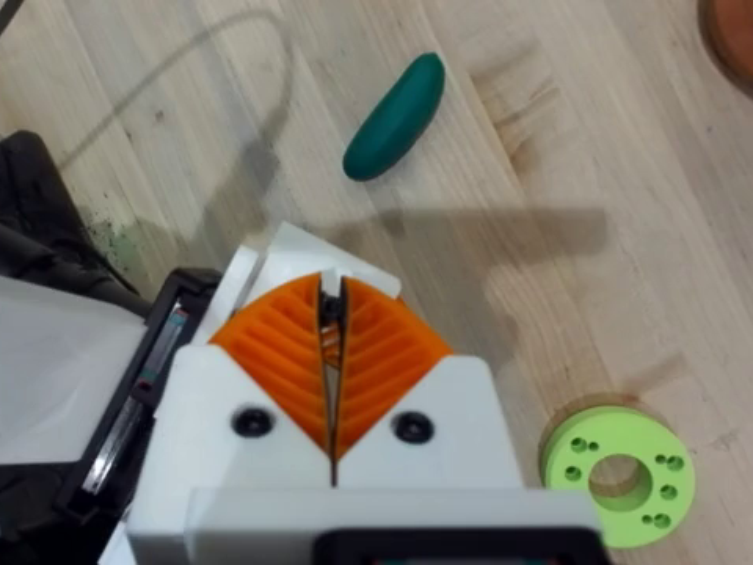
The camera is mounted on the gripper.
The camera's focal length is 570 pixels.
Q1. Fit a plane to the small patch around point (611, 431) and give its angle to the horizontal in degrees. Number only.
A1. 2

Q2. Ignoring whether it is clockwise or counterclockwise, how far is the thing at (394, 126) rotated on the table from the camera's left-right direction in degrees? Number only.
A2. 51

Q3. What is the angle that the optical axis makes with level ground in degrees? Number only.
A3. 83

